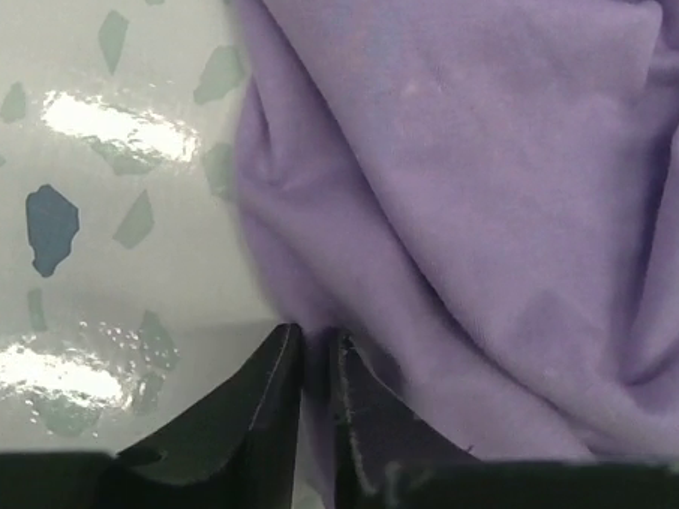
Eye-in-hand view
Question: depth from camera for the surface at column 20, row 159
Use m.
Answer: Roughly 0.141 m.

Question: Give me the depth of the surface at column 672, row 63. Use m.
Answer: Roughly 0.150 m.

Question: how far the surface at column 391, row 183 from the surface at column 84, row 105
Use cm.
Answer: Roughly 7.8 cm.

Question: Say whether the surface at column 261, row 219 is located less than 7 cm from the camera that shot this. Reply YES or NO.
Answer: NO.

